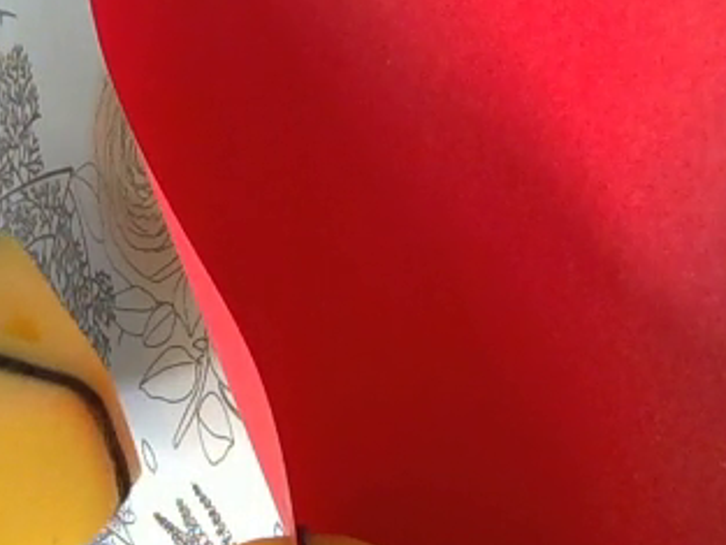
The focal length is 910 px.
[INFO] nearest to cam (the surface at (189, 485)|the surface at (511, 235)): The surface at (511, 235)
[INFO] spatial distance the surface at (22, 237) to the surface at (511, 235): 12.5 centimeters
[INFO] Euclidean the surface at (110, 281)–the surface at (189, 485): 3.7 centimeters
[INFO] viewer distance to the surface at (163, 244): 13.2 centimeters
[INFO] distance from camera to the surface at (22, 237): 17.4 centimeters
